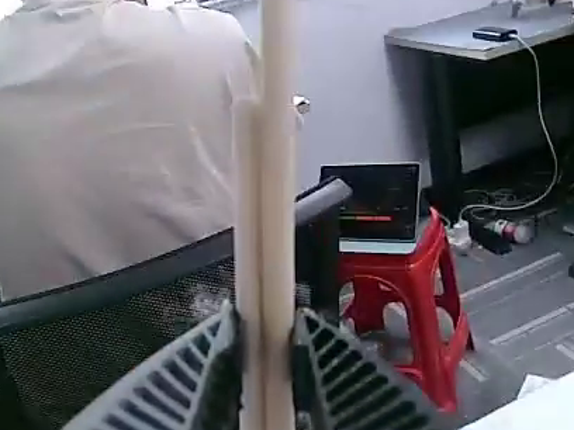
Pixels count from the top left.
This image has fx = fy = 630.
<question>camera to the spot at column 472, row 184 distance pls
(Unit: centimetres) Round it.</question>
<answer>258 cm</answer>
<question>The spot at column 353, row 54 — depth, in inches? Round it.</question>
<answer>94 in</answer>
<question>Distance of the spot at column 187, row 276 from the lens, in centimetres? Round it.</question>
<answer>55 cm</answer>
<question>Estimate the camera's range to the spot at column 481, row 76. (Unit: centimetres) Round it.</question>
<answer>237 cm</answer>
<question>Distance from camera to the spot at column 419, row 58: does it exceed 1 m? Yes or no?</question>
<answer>yes</answer>
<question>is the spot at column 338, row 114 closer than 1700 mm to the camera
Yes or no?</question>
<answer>no</answer>
